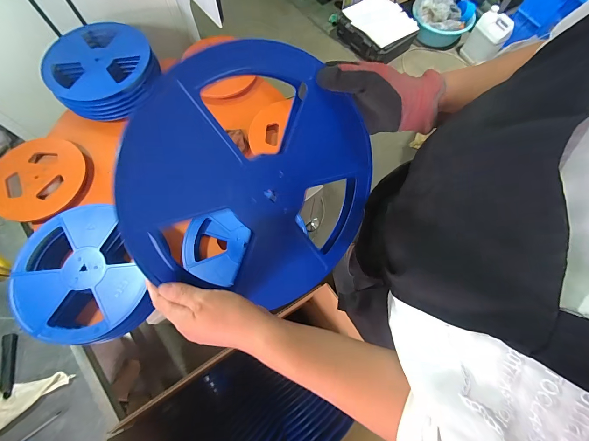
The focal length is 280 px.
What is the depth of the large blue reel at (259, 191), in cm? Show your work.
Opposite edges: (266, 39), (268, 309)
Actual size ≈ 33.2 cm
Size in the image = sqrt((268 - 266)^2 + (309 - 39)^2) = 270 px
Depth = focal length * actual size / size in the image = 280 * 33.2 / 270 = 34.4 cm
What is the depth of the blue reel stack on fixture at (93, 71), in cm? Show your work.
Opposite edges: (40, 71), (160, 71)
Actual size ≈ 38.6 cm
Size in the image = 160 - 40 = 120 px
Depth = focal length * actual size / size in the image = 280 * 38.6 / 120 = 90.1 cm
